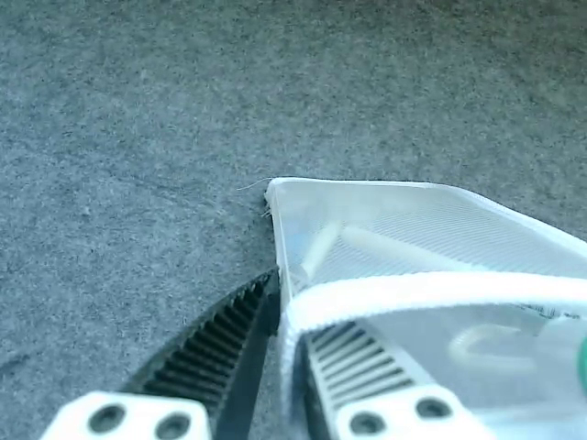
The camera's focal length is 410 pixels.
| 3D dist the spot at (393,140) to the spot at (491,200) | 0.083 m |
| the spot at (86,104) z distance from camera | 0.305 m |
| farther one between the spot at (98,316) and the spot at (393,140) | the spot at (393,140) |
| depth reading for the spot at (50,86) | 0.307 m |
